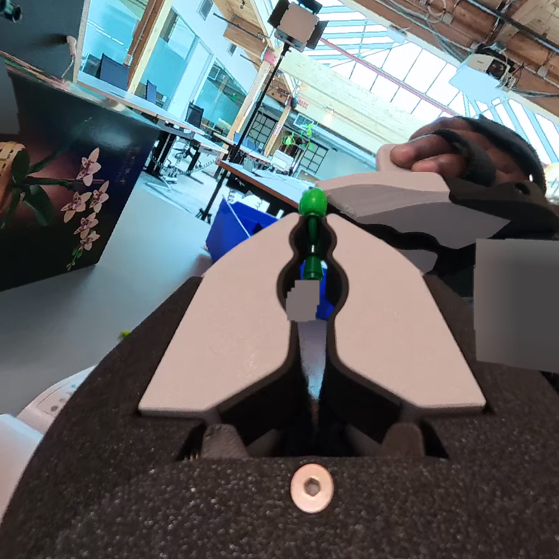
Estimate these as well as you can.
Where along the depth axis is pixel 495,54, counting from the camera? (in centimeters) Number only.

302.7

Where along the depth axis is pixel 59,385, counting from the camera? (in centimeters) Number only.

27.5

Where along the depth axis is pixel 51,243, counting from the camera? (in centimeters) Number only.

37.0

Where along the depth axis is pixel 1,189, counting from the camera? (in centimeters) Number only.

28.0

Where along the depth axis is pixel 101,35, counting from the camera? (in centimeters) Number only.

469.5

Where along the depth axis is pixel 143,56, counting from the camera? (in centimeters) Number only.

422.1

